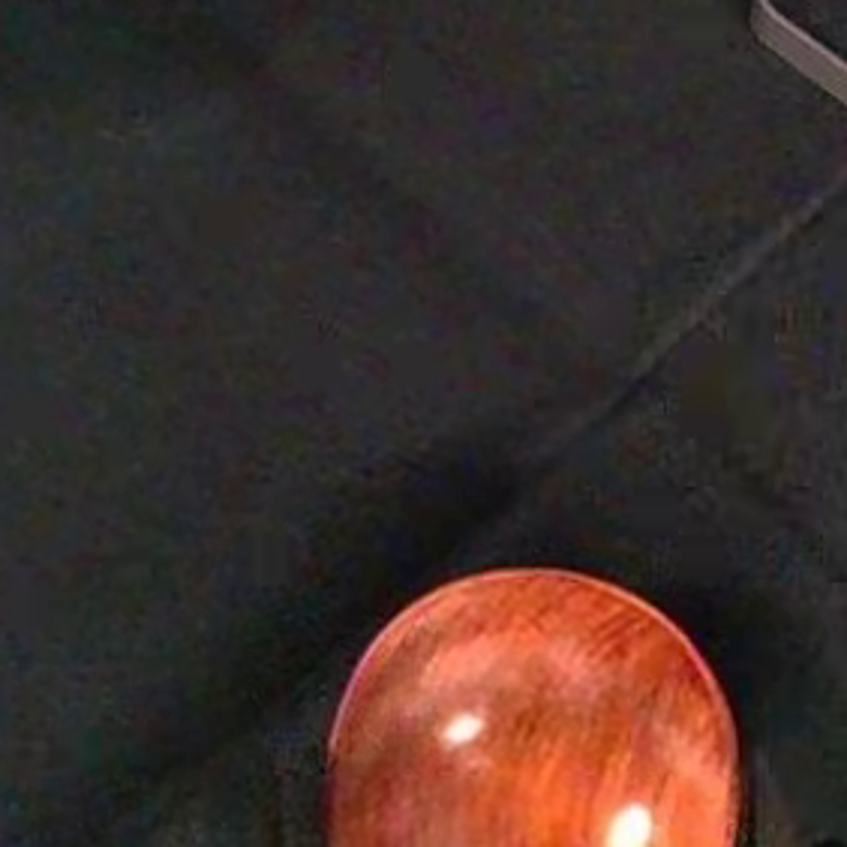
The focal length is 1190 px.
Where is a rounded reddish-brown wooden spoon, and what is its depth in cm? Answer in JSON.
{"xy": [530, 803], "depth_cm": 16.5}
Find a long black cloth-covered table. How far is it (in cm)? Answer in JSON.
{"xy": [232, 437], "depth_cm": 22.2}
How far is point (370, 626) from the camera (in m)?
0.209
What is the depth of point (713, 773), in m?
0.168
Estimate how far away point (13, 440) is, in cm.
22.5
